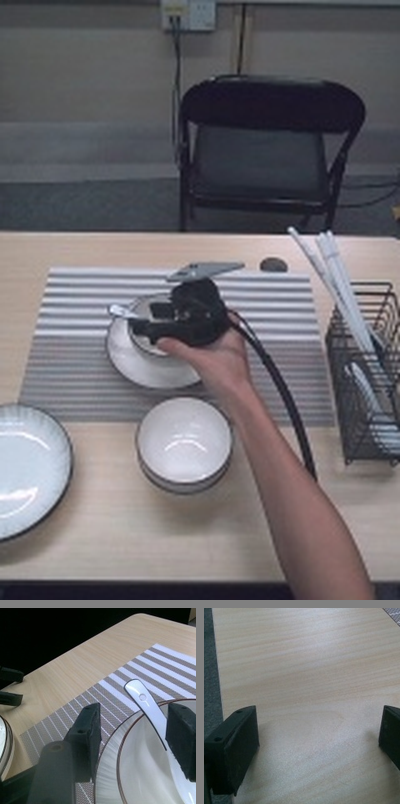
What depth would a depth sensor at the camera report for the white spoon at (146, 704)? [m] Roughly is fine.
0.15

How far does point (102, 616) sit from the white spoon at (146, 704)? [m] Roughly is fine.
1.25

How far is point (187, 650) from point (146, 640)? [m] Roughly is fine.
0.09

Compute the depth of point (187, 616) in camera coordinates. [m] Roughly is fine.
1.13

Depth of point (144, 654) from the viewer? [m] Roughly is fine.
0.34

